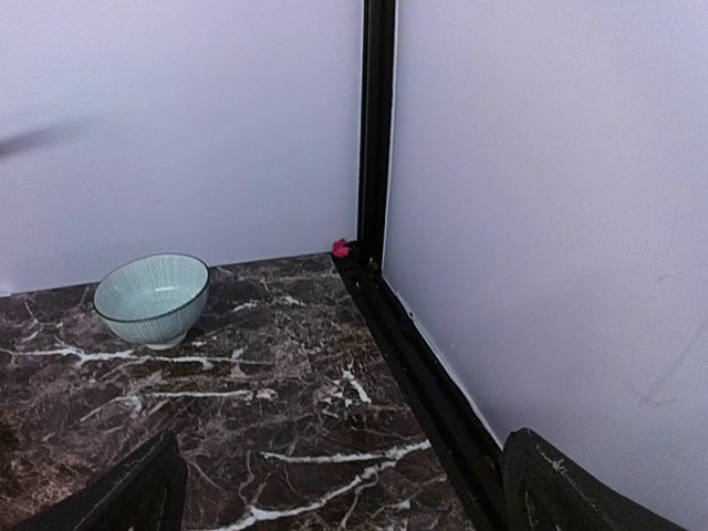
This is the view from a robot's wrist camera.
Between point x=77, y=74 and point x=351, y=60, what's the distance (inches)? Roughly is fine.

13in.

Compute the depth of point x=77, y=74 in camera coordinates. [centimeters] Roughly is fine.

32cm.

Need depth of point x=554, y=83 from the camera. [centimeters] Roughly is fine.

19cm.

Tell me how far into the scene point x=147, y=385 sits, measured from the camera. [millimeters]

282mm.

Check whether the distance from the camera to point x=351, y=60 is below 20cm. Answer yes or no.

No.

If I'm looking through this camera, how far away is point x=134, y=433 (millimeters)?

238mm.

